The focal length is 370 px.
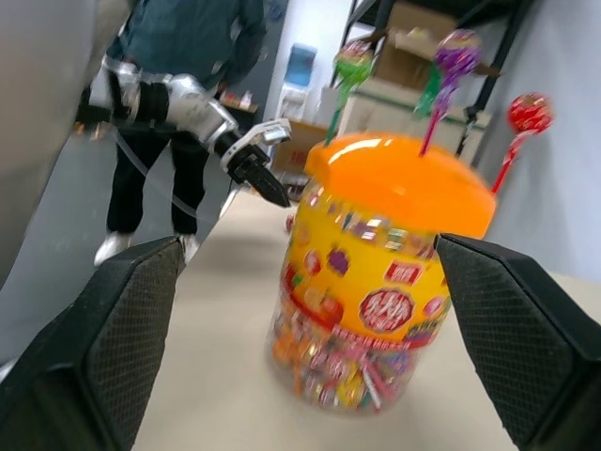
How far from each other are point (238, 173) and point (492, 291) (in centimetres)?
42.7

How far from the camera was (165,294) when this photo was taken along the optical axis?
3.47 inches

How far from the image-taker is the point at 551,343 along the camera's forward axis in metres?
0.061

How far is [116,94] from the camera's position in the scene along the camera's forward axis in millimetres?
413

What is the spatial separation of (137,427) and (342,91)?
0.805 ft

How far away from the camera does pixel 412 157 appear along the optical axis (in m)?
0.250

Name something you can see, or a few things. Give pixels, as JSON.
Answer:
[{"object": "person", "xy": [179, 56]}]

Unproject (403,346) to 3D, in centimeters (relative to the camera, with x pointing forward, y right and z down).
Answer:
(26.2, 7.7, 8.7)

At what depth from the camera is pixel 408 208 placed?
224mm

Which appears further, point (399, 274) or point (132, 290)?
point (399, 274)

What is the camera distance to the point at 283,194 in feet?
1.624

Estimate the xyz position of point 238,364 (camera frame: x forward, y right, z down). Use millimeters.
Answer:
(313, -48, 119)

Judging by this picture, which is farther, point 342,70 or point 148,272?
point 342,70

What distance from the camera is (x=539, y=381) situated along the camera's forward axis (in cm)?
6.3

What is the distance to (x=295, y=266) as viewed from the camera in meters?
0.280

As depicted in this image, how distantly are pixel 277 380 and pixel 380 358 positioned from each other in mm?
92

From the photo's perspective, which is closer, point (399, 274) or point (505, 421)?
point (505, 421)

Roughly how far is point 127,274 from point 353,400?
10.25 inches
